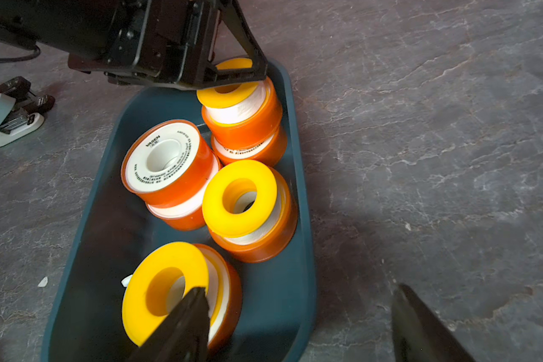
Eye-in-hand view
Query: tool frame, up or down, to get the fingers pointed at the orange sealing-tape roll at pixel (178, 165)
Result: Down.
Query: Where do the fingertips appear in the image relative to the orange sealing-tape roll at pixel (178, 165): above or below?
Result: Below.
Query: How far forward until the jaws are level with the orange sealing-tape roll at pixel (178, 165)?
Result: Roughly 13.7 cm.
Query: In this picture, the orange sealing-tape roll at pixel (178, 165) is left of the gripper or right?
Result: Left.
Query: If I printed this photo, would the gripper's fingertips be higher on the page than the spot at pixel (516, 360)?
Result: Yes.
